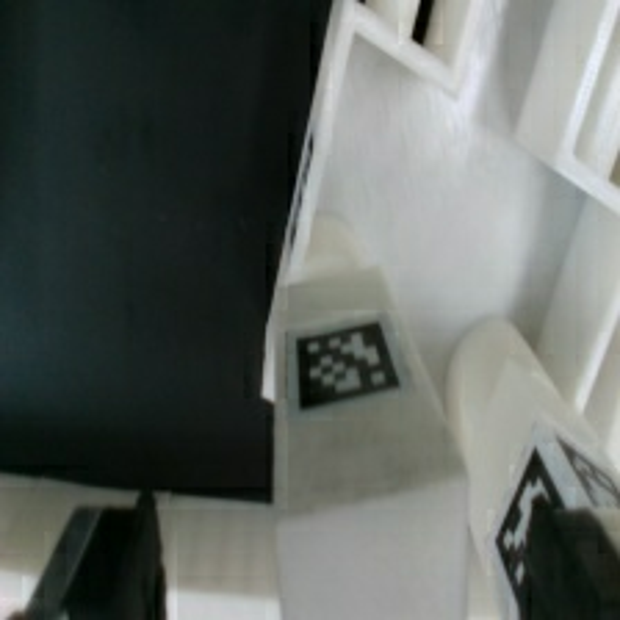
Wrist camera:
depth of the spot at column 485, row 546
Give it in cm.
13.6 cm
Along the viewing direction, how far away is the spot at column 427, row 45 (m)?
0.137 m
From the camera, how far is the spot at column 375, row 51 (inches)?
5.6 in
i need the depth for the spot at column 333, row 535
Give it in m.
0.068 m
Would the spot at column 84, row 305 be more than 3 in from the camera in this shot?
yes
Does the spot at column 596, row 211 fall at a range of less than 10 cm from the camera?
no
